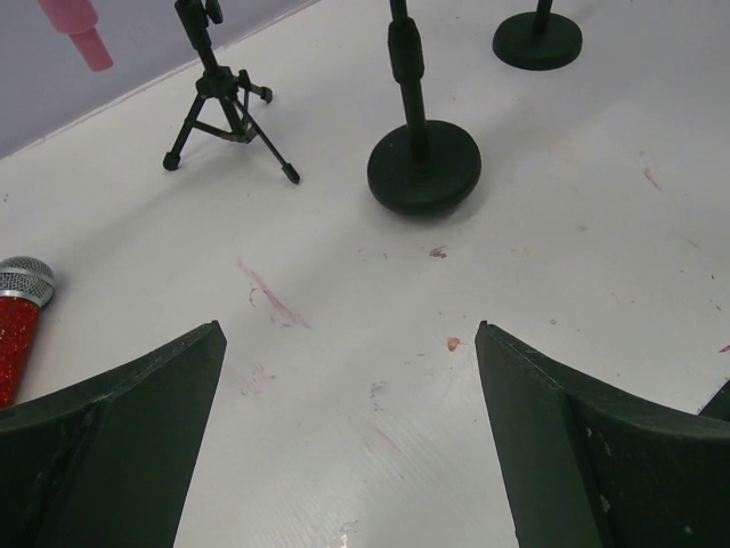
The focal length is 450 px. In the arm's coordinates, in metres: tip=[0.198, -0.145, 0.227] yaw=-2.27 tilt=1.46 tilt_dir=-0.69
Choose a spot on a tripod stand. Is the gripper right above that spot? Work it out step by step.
Tripod stand: pixel (219, 91)
Where the gripper would land: (391, 466)
Error right in the image ~ -0.158 m
Error up in the image ~ 0.339 m
Image right, in the arm's axes = (cos(yaw), sin(yaw)) = (cos(-2.27), sin(-2.27)) = (-0.644, -0.765)
Image up, in the arm's axes = (-sin(yaw), cos(yaw)) = (0.765, -0.644)
Move = error right * image right + error up * image up = -0.158 * (-0.644, -0.765) + 0.339 * (0.765, -0.644) = (0.361, -0.097) m
New position = tip + move = (0.198, -0.145) + (0.361, -0.097) = (0.559, -0.242) m
Length of the move = sqrt(0.361**2 + (-0.097)**2) = 0.374 m
Lined up (within 0.02 m)? 0.374 >= 0.02, so no
